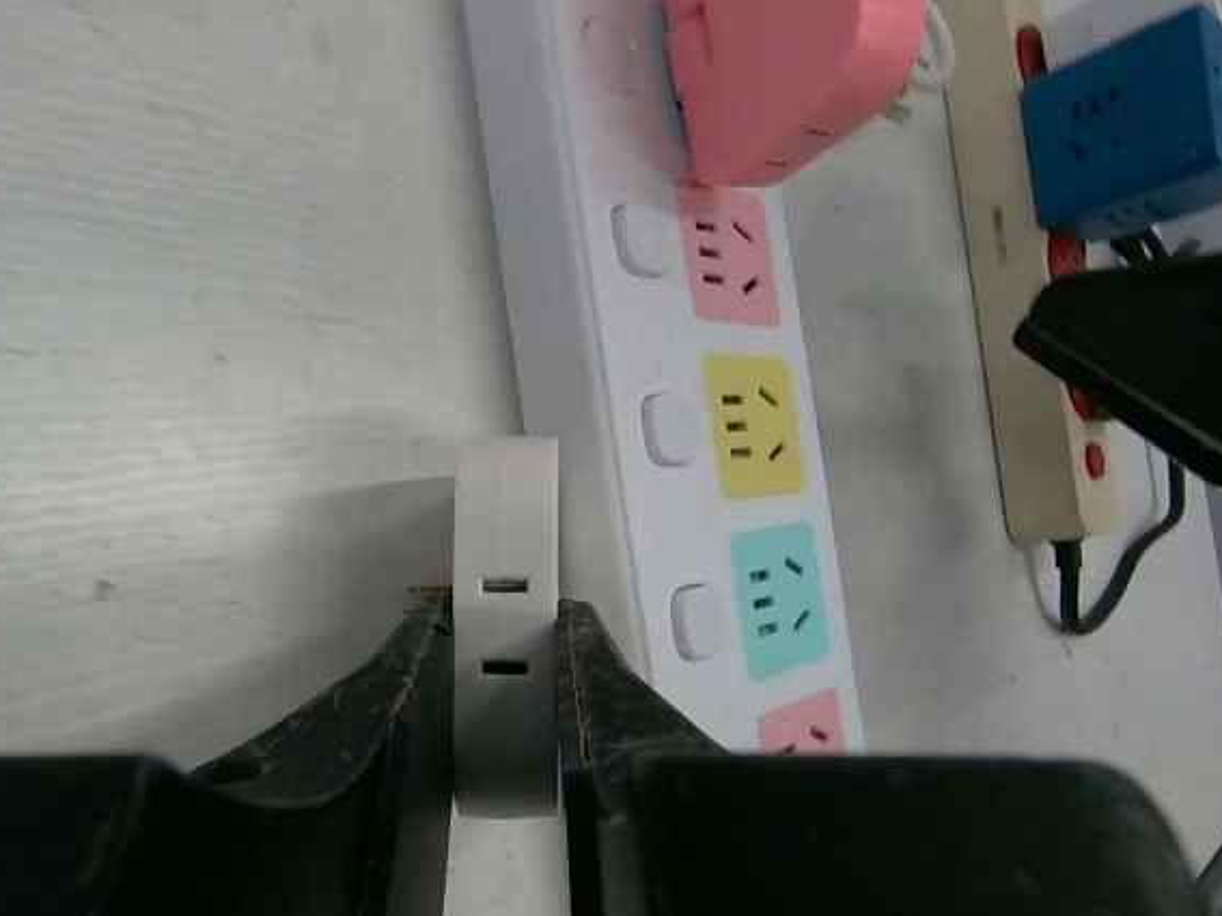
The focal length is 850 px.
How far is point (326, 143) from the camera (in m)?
0.17
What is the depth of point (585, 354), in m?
0.18
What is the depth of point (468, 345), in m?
0.19
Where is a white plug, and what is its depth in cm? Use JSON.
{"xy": [507, 516], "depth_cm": 13.5}
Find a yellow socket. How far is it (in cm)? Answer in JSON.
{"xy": [755, 425], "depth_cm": 20.2}
